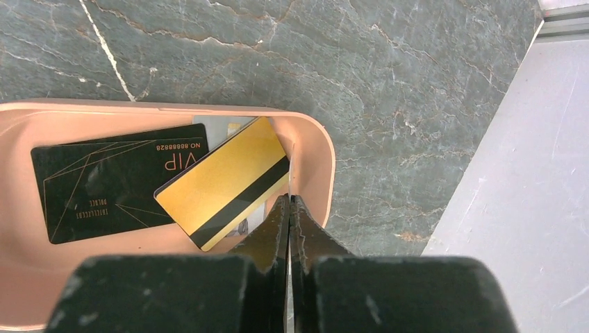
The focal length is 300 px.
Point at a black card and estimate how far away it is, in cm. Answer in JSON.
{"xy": [98, 178], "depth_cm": 16.2}
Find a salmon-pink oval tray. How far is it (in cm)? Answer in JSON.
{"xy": [39, 121], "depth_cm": 14.4}
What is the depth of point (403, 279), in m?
0.032
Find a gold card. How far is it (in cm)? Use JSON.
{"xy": [213, 194], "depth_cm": 19.5}
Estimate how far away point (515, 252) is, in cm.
33.0
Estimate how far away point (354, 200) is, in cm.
28.0
